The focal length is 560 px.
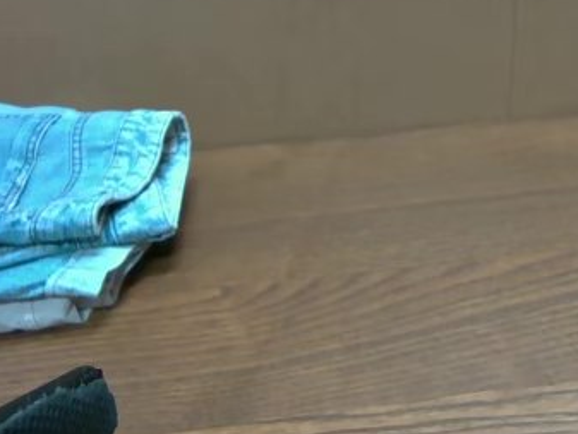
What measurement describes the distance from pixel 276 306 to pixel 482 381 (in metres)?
0.148

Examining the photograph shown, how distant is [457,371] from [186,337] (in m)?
0.176

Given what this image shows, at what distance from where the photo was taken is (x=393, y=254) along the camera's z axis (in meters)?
0.418

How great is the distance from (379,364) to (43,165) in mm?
312

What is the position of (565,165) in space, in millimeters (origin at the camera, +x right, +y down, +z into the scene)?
(261, -49, 493)

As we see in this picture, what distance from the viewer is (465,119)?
1.981 feet

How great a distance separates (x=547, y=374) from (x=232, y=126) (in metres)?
0.438

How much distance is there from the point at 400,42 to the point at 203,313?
34.7 centimetres

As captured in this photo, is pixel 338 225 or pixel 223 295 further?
pixel 338 225

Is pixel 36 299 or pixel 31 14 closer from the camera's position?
pixel 36 299

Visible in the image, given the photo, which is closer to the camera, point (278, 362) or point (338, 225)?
point (278, 362)

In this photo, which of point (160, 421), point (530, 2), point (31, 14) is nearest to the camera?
point (160, 421)

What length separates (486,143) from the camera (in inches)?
21.93

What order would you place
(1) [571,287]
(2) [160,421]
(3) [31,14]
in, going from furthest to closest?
(3) [31,14] → (1) [571,287] → (2) [160,421]

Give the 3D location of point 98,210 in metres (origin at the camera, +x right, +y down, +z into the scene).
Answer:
(-0.126, -0.005, 0.401)

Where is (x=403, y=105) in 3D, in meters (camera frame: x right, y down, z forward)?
(0.127, -0.123, 0.602)

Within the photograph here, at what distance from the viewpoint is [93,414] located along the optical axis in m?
0.096

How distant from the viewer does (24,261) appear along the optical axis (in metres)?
0.401

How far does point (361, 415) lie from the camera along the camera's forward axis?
11.76 inches

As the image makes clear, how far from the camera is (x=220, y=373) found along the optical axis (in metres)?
0.345

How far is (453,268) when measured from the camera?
0.391 m

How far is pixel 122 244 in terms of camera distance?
41.8cm

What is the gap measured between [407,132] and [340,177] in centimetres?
11.8
